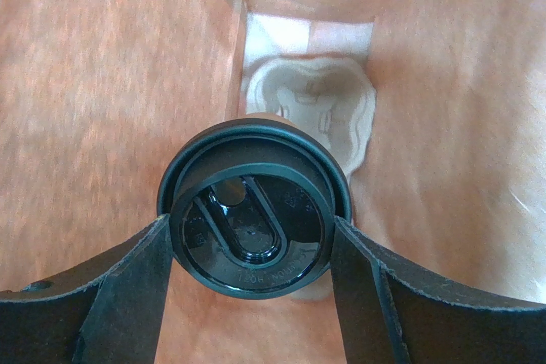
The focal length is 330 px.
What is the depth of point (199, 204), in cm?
13.3
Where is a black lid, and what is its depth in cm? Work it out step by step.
Position in the image: (253, 193)
Endpoints: (172, 241), (342, 173)
Apparent span = √((342 − 172)² + (241 − 173)²) = 183 px
Physical span ≈ 7.6 cm
Depth = focal length × physical span / apparent span = 330 × 7.6 / 183 = 13.7 cm
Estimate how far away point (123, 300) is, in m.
0.088
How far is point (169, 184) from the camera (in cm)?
14.4
